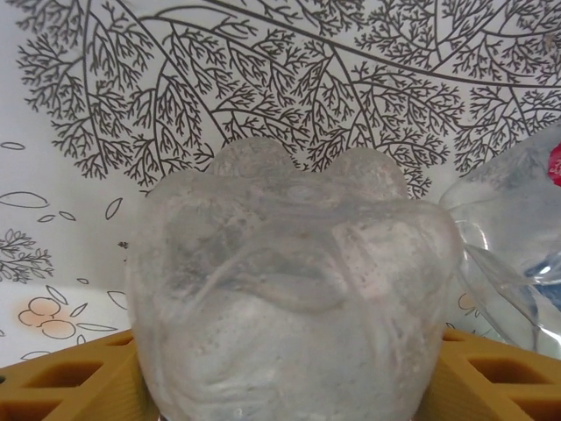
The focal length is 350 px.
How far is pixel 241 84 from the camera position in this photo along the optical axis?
8.0cm

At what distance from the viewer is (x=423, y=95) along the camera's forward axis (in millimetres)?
88

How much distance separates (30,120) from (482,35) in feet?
0.352

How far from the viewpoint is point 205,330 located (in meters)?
0.056

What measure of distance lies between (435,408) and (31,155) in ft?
0.351

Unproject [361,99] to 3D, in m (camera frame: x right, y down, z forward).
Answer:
(0.021, -0.028, 0.086)

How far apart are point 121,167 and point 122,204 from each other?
0.035ft

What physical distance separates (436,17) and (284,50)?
3.6cm

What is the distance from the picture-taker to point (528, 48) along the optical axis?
86mm

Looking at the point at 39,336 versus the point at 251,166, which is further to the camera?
the point at 39,336

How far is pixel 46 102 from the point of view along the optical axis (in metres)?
0.075

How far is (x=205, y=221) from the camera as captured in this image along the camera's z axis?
6.6 centimetres

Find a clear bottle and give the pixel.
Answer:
[289,307]

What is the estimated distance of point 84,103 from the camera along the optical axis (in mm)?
76

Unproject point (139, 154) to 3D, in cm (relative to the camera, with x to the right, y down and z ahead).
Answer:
(-3.3, -1.4, 8.4)

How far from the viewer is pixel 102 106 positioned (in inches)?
3.04

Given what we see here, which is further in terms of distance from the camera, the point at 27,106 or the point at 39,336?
the point at 39,336
